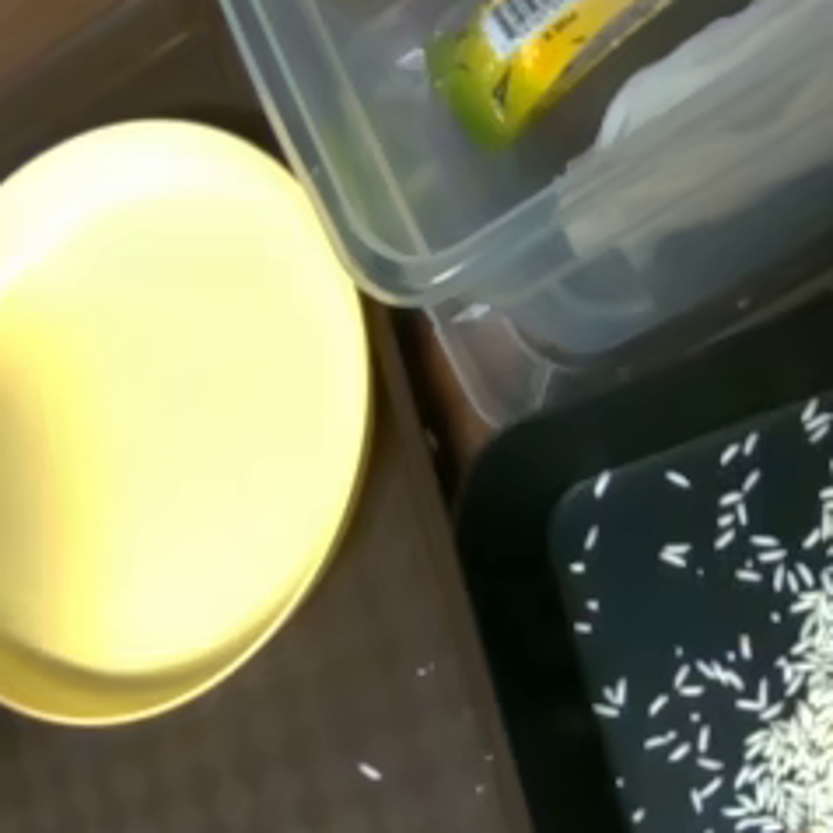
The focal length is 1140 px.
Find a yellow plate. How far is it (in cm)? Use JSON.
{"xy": [127, 404], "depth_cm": 35.7}
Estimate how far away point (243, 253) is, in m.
0.346
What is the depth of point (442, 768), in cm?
30.7
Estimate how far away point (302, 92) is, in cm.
28.8
